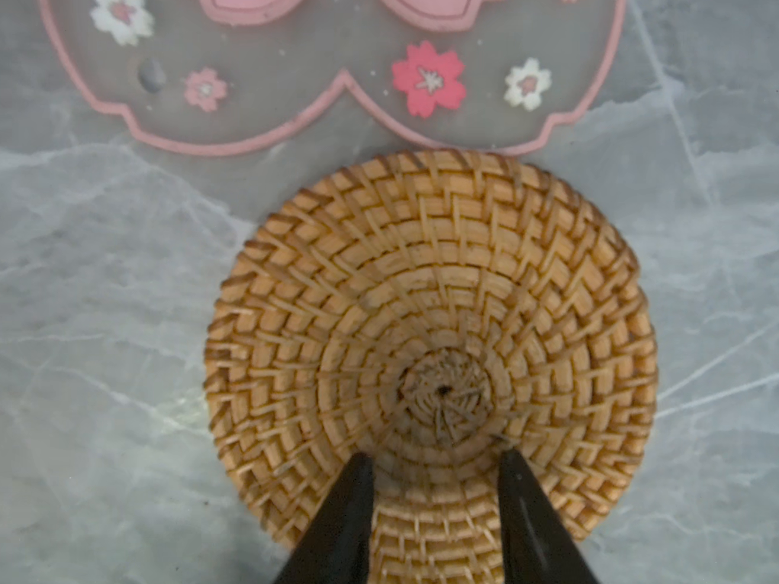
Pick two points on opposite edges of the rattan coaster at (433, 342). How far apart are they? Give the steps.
Actual span ≈ 10.5 cm
Edge pixels: (206, 373), (657, 373)
Span in the image = 657 - 206 = 451 px
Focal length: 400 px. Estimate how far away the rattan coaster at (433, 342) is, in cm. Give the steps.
Distance = focal length · actual span / span in the image = 400 · 10.5 / 451 = 9.3 cm
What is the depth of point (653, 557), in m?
0.113
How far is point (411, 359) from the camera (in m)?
0.093
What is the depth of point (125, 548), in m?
0.102
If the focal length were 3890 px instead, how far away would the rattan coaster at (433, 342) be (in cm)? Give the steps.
Distance = focal length · actual span / span in the image = 3890 · 10.5 / 451 = 90.6 cm
